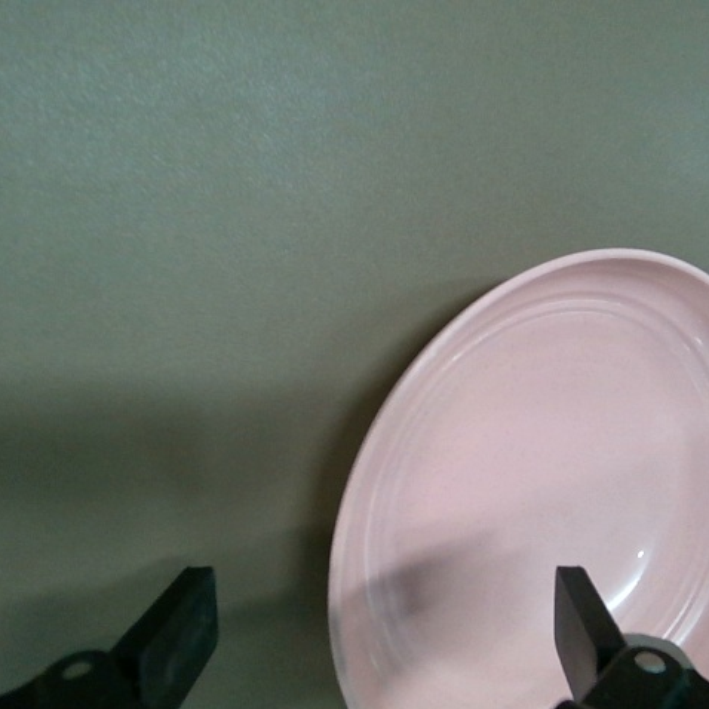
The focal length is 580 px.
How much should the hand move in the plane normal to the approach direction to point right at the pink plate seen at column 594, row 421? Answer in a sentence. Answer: The sideways and vertical offset from the gripper's axis to the pink plate seen at column 594, row 421 is 7.5 cm right and 3.5 cm up.
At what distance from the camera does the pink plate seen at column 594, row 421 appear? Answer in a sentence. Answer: The pink plate seen at column 594, row 421 sits about 21.8 cm away.
